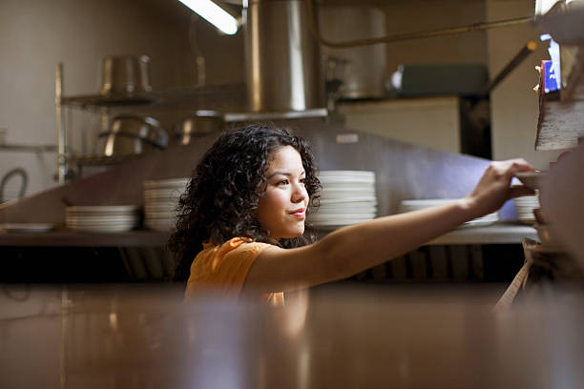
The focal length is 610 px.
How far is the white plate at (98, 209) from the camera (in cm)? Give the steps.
Endpoints: (65, 209), (137, 209)
Physical span ≈ 26.1 cm
Span in the image = 137 - 65 = 72 px
Depth = focal length * physical span / span in the image = 610 * 26.1 / 72 = 221.1 cm
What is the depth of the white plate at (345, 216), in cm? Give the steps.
Endpoints: (307, 217), (373, 218)
Physical span ≈ 20.8 cm
Span in the image = sqrt((373 - 307)^2 + (218 - 217)^2) = 66 px
Depth = focal length * physical span / span in the image = 610 * 20.8 / 66 = 192.2 cm
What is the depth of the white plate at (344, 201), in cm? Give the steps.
Endpoints: (319, 201), (376, 200)
Physical span ≈ 18.2 cm
Span in the image = sqrt((376 - 319)^2 + (201 - 200)^2) = 57 px
Depth = focal length * physical span / span in the image = 610 * 18.2 / 57 = 194.8 cm
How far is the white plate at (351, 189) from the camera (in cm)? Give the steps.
Endpoints: (321, 189), (375, 189)
Physical span ≈ 17.0 cm
Span in the image = 375 - 321 = 54 px
Depth = focal length * physical span / span in the image = 610 * 17.0 / 54 = 192.0 cm
